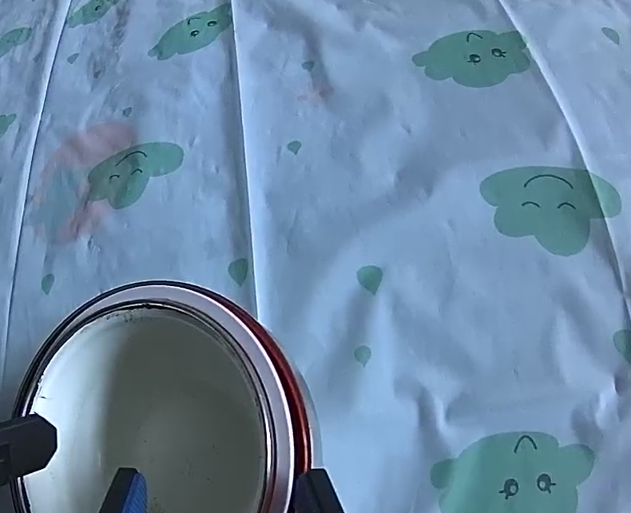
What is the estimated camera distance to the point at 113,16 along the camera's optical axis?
1.196 ft

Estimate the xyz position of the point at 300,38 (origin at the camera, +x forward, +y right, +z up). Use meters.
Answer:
(0.287, -0.003, 0.137)

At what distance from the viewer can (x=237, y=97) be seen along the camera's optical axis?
0.278 meters

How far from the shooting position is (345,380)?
20.0cm

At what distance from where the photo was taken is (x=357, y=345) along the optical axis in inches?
8.07

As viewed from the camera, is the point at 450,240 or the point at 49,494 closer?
the point at 49,494

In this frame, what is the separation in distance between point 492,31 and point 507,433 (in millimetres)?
217

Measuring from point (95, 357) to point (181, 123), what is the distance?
0.165 m

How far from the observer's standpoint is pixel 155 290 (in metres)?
0.160

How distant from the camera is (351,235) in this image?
0.742 feet

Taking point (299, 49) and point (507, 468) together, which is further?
point (299, 49)

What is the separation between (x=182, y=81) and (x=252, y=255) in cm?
14.1

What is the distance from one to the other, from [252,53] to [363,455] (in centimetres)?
24.0

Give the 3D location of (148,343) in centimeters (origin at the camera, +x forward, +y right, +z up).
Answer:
(16.8, -6.0, -3.1)

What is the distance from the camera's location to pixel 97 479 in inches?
6.56

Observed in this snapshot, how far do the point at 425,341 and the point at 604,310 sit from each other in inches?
3.26

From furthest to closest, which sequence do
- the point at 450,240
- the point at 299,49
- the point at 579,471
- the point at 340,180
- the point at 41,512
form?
the point at 299,49 → the point at 340,180 → the point at 450,240 → the point at 579,471 → the point at 41,512

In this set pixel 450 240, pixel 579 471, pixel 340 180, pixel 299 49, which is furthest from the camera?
pixel 299 49

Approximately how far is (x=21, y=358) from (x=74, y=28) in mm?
305

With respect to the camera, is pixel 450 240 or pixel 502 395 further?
pixel 450 240

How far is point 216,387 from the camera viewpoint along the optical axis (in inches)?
6.59

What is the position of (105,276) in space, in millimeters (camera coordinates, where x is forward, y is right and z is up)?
(253, -114, -8)

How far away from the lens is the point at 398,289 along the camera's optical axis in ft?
0.693
